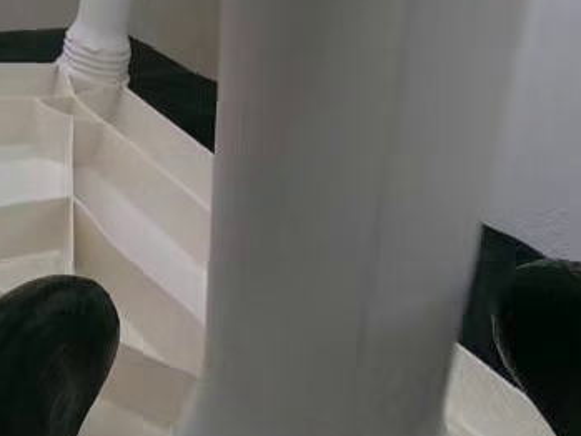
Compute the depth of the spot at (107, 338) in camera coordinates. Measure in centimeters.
I'd say 8.4cm.
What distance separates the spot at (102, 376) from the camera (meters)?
Somewhere near 0.084m.
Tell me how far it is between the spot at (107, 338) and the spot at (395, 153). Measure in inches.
About 1.7in.
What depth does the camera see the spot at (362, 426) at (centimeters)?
It's about 8.2cm away.
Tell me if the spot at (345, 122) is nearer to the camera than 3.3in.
Yes.
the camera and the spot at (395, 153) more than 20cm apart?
No.
